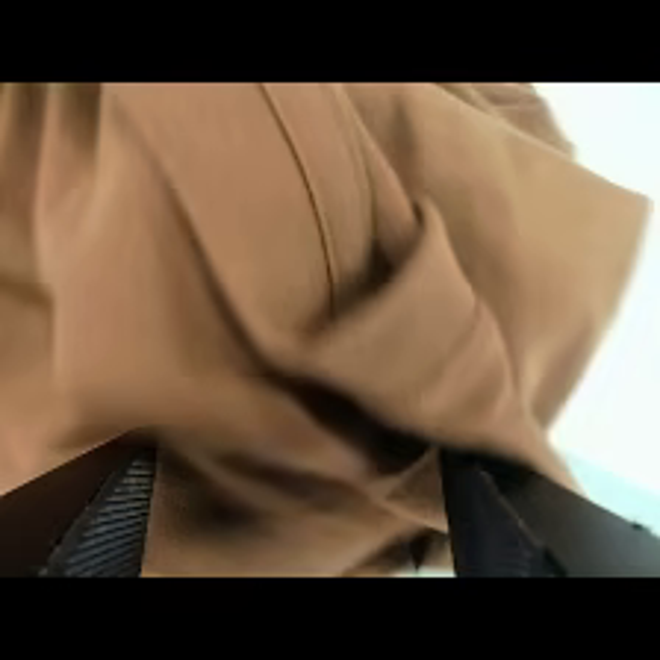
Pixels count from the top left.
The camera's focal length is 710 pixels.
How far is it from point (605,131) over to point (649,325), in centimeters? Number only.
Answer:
7.2
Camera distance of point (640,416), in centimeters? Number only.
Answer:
26.8
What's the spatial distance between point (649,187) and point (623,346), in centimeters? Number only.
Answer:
5.8
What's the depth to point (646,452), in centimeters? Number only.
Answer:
26.9
